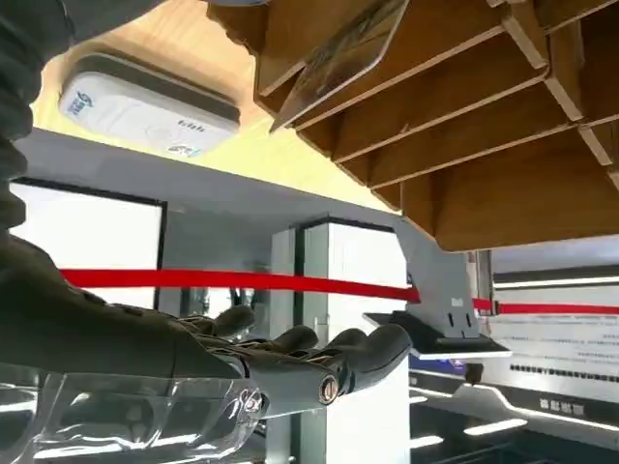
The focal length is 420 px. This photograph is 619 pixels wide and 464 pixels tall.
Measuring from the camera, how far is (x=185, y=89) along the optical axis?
31.7cm

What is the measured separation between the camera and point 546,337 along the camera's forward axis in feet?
19.883

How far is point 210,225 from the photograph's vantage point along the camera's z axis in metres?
3.424

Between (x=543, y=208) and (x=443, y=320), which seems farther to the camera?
(x=443, y=320)

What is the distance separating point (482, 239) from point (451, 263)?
1350 millimetres

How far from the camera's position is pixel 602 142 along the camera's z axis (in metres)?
0.150

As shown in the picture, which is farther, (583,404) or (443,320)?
(583,404)

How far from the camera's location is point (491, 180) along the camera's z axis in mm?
222

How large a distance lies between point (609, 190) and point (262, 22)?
0.562 feet

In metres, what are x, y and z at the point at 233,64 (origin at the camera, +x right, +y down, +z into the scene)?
(-0.056, -0.123, 0.306)

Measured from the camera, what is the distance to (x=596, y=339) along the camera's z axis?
5.614 meters

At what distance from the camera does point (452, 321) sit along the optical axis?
4.688 feet

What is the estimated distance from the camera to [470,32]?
0.438ft

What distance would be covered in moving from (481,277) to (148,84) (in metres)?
1.893

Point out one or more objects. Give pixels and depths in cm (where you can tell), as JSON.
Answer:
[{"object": "wooden card rack", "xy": [493, 106]}, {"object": "grey sensor", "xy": [145, 106], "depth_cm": 30.4}]

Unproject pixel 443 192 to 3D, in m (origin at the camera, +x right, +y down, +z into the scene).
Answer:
(0.077, -0.023, 0.243)

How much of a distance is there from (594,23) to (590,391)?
6847 millimetres

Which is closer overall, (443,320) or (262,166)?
(262,166)
